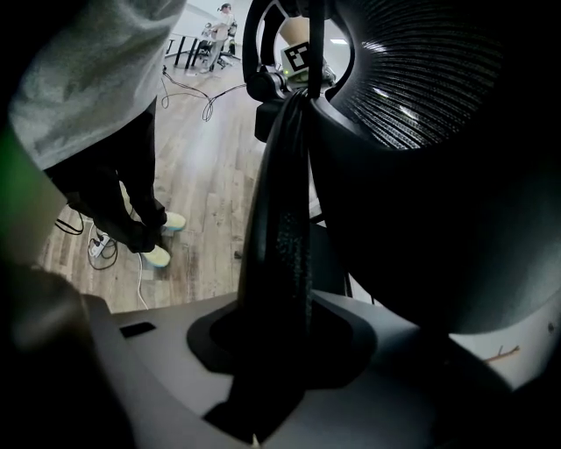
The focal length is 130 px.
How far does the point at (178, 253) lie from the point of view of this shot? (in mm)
715 mm

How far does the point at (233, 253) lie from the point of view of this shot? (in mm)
919 mm

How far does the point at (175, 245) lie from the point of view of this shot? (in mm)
721 mm

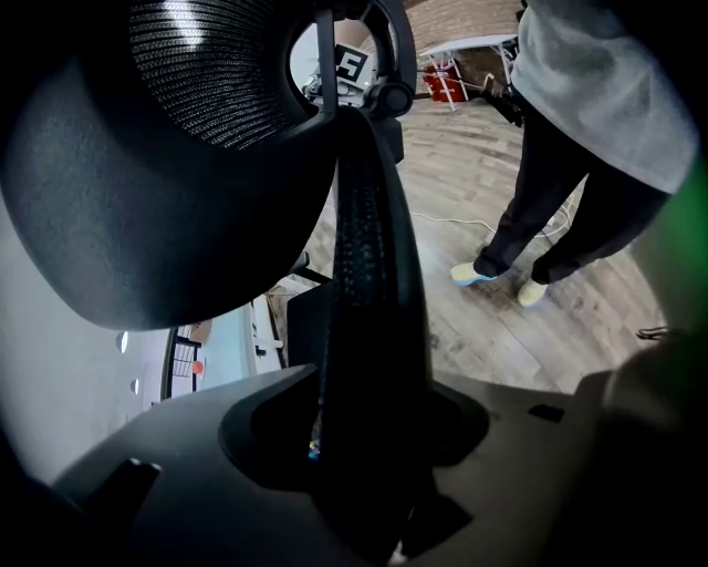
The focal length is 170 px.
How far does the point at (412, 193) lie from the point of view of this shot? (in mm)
1256 mm

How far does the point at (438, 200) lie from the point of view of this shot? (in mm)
1086 mm

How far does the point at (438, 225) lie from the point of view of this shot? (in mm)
1033 mm

